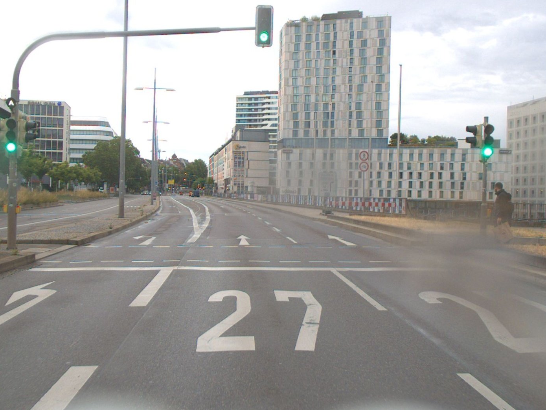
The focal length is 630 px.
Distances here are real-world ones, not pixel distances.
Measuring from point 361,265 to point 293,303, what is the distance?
5102mm

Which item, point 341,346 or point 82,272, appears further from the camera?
point 82,272

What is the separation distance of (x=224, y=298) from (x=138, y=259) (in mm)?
6009

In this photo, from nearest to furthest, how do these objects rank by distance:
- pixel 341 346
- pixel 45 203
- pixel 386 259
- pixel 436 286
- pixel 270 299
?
pixel 341 346, pixel 270 299, pixel 436 286, pixel 386 259, pixel 45 203

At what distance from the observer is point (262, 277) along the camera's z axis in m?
11.5

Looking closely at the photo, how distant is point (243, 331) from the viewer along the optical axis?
720 cm

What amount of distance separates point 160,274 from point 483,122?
32.0 feet

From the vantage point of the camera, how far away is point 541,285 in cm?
1096

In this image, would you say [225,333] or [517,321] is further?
[517,321]

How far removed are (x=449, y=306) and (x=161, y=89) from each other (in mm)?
64810

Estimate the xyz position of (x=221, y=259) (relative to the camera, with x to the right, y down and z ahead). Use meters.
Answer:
(-1.22, 1.23, 15.08)

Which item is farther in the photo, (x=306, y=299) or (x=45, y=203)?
(x=45, y=203)

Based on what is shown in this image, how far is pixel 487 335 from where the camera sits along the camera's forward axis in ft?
23.2

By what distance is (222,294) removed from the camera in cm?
967

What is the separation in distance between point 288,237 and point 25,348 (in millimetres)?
16454

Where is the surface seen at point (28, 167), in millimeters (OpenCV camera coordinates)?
(-25696, -3707, 66008)

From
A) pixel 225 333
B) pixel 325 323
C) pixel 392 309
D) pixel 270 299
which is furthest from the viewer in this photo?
pixel 270 299

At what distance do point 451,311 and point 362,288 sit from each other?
211cm

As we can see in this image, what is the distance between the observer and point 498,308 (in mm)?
8687

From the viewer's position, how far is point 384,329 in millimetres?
7389

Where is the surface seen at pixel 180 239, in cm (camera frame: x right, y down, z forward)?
(-309, 110, 2109)

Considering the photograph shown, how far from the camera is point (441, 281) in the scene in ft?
37.3

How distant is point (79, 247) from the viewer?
17886 millimetres
